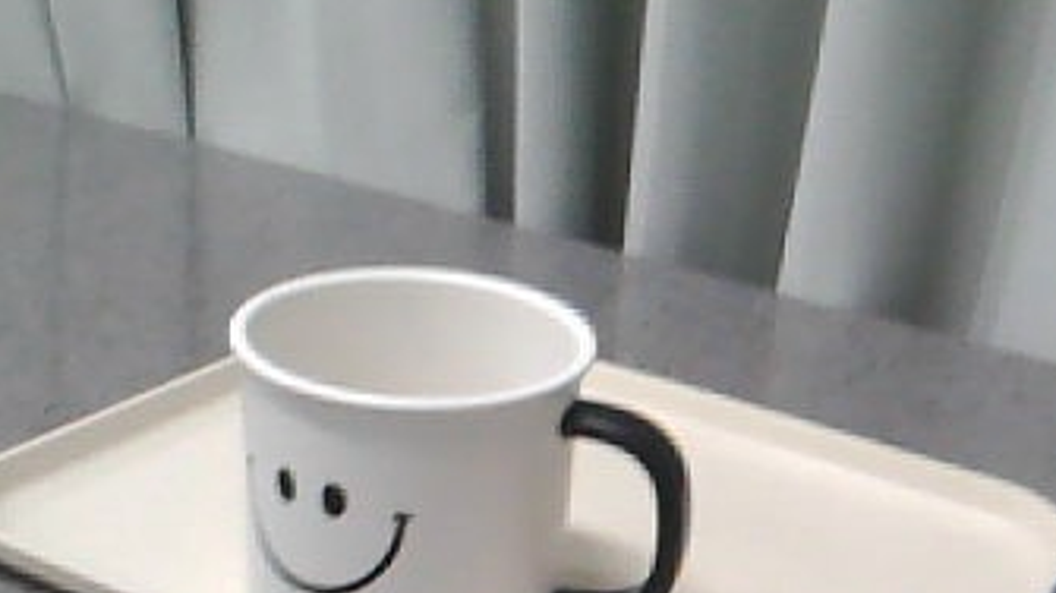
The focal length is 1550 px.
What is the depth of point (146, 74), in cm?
86.4
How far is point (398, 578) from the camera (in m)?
0.39
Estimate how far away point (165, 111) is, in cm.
87.0
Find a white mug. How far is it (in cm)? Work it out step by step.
Location: (414, 411)
Edges: (246, 490), (679, 455)
Size in the image = √((679 − 246)² + (490 − 455)²) = 434 px
Physical size ≈ 11.0 cm
Distance = focal length × physical size ÷ size in the image = 1550 × 11.0 ÷ 434 = 39.3 cm
